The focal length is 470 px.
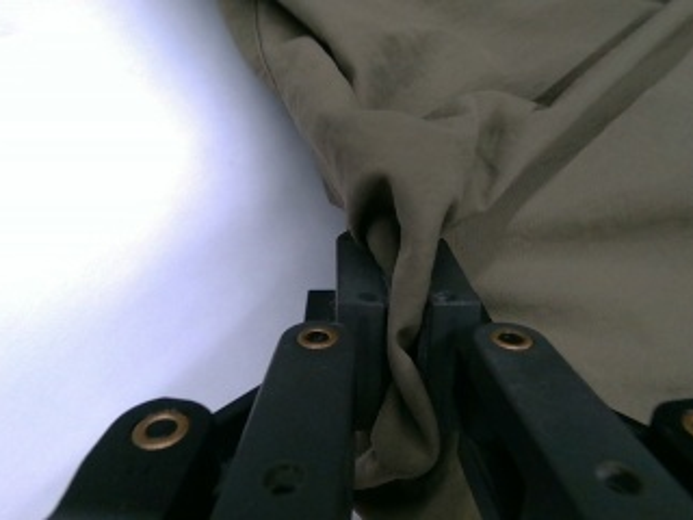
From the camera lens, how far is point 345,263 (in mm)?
98

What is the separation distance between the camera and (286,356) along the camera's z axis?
7.2cm

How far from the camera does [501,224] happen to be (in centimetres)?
14.9

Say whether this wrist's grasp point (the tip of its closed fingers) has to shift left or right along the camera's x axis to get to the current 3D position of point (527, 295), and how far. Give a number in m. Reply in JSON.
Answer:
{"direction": "right", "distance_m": 0.043}

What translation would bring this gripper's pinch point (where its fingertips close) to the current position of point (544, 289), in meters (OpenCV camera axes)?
(0.049, 0.001, 0.028)

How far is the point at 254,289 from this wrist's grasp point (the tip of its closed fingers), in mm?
45

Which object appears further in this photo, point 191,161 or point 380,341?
point 191,161

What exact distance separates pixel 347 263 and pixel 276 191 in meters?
0.066

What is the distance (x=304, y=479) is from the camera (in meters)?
0.050

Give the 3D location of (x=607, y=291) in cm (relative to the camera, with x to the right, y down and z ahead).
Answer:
(8.1, 1.0, 14.5)

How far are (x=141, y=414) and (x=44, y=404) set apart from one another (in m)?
0.072

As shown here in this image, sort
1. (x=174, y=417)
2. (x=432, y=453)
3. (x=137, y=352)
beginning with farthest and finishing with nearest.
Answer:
(x=137, y=352), (x=432, y=453), (x=174, y=417)

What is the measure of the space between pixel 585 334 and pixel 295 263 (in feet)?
0.291

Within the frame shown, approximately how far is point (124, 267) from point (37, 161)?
0.049m

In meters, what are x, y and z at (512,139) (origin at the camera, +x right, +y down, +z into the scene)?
(0.055, -0.040, 0.155)

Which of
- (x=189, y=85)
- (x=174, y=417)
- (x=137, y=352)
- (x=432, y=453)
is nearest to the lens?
(x=174, y=417)

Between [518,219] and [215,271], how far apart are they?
0.312 feet

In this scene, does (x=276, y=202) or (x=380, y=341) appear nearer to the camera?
(x=380, y=341)

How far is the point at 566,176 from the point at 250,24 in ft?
0.392

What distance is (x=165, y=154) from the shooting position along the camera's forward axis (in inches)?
6.12

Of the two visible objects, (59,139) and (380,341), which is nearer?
(380,341)

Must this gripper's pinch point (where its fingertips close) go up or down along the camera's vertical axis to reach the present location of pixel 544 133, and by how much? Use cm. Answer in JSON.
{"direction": "up", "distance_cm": 5.0}

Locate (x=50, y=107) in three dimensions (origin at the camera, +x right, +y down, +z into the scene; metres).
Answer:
(-0.098, -0.051, 0.157)

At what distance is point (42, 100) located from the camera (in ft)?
0.516

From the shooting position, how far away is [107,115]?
0.520 feet

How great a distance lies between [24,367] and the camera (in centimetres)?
11.9

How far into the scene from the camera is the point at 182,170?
154 mm
